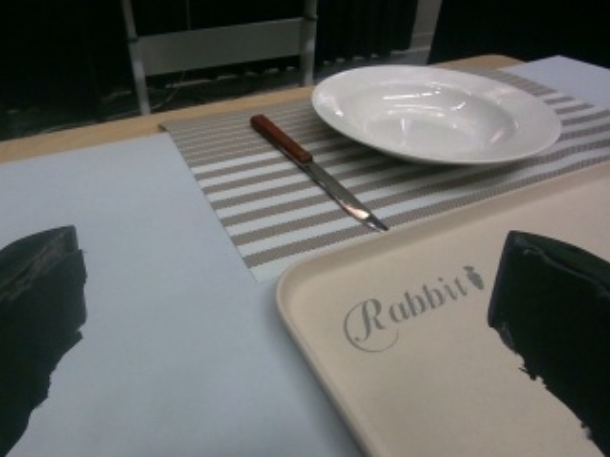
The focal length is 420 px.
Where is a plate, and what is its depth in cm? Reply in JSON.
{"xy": [431, 115], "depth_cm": 42.6}
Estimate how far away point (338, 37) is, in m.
2.370
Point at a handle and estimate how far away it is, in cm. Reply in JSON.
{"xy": [264, 124], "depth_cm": 40.9}
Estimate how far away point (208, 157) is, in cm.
37.9
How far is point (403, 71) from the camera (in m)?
0.454
